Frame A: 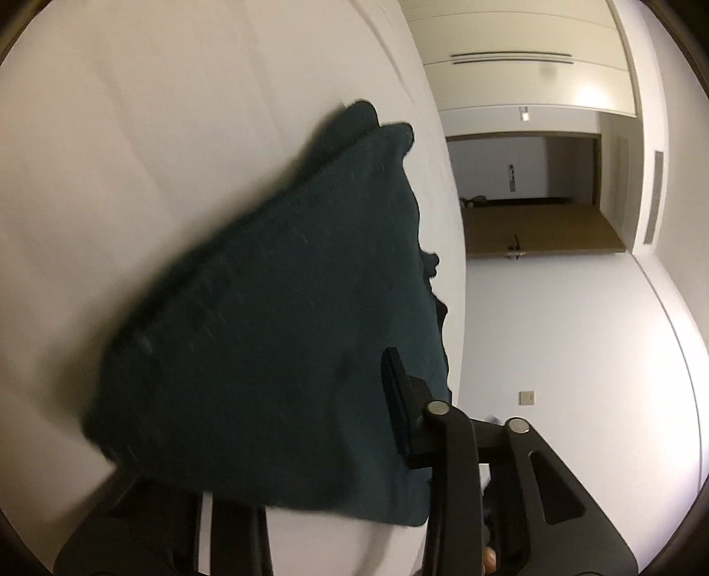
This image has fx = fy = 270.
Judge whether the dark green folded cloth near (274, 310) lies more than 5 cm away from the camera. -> Yes
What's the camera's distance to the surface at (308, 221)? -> 12.2 cm
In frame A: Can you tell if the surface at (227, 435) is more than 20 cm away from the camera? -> No
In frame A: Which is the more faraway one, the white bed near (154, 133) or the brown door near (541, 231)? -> The brown door
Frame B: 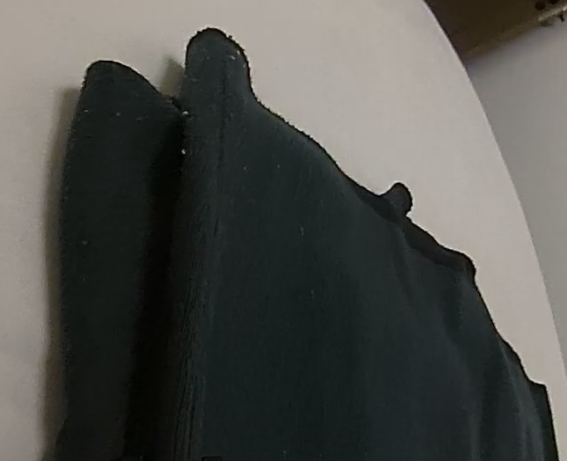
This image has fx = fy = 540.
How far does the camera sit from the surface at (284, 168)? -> 18.0 cm
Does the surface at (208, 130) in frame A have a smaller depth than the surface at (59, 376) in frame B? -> Yes
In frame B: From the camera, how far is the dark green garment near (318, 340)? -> 16.6 cm
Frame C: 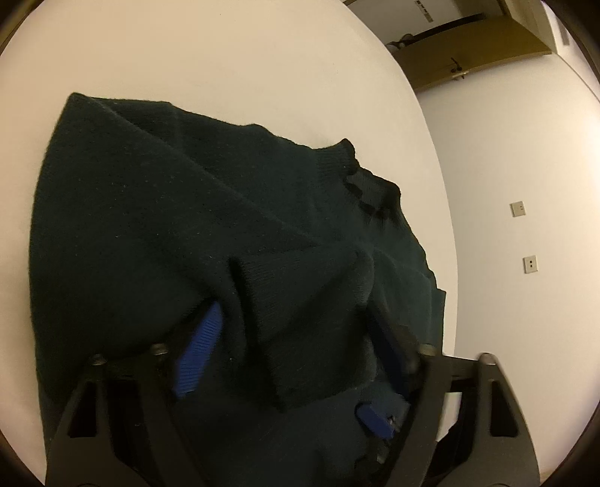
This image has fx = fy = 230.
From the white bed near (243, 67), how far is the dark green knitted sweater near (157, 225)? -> 13.4 cm
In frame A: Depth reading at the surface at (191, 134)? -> 7.3 cm
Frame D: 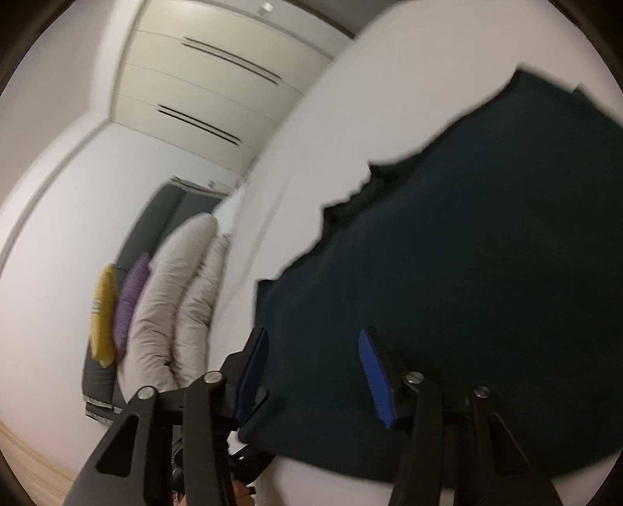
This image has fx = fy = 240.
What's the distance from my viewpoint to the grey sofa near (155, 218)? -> 142.0 cm
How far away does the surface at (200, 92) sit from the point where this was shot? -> 146.5 cm
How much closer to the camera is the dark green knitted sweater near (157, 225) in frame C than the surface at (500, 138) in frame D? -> 2.5 cm
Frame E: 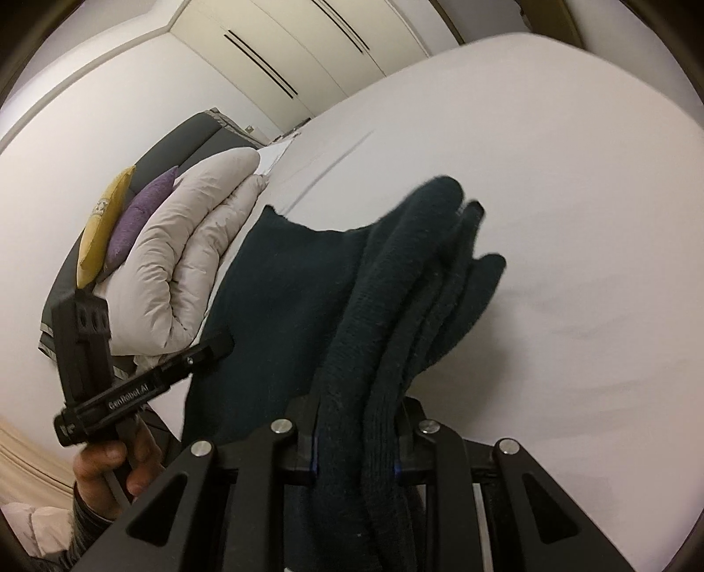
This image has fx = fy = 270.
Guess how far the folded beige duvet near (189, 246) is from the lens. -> 66.6 cm
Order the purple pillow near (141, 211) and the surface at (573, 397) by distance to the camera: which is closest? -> The surface at (573, 397)
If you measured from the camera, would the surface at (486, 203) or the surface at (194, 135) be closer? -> The surface at (486, 203)
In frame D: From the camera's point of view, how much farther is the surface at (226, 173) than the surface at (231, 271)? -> 147.4 cm
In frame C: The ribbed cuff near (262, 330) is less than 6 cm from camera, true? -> No
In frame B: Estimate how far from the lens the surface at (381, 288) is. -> 21.3 cm
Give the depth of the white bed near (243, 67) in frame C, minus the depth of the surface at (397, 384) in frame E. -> 4.3 cm
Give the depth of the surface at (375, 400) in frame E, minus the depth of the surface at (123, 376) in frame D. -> -53.7 cm
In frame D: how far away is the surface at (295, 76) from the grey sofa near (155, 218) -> 153.4 cm
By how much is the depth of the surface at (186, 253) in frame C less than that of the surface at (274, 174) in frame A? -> 3.1 cm
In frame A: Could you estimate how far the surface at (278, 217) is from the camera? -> 10.8 cm
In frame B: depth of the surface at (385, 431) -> 18.1 cm
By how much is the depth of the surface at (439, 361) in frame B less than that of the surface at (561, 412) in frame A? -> 78.7 cm
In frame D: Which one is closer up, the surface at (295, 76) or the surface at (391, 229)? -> The surface at (391, 229)
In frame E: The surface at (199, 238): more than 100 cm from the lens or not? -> No
